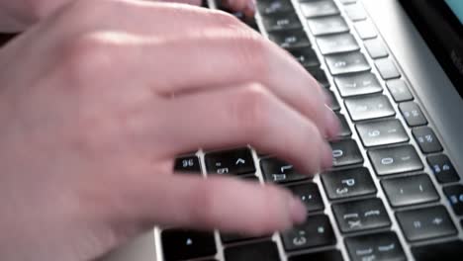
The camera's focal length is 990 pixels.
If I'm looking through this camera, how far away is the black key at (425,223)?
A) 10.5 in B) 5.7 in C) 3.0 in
A
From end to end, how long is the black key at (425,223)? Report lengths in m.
0.015 m
